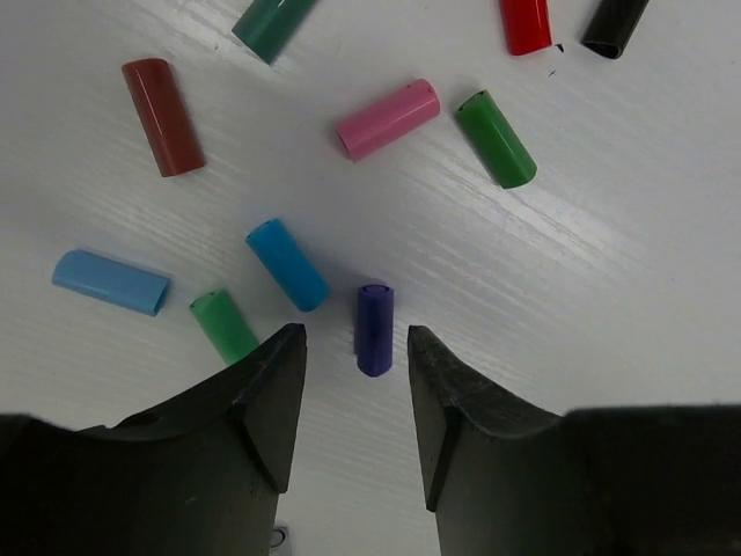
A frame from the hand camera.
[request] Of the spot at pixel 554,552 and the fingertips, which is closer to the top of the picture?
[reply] the fingertips
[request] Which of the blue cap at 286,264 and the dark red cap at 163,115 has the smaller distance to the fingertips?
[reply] blue cap
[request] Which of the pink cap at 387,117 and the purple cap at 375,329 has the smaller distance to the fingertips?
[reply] purple cap
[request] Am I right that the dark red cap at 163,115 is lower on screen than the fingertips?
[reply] no
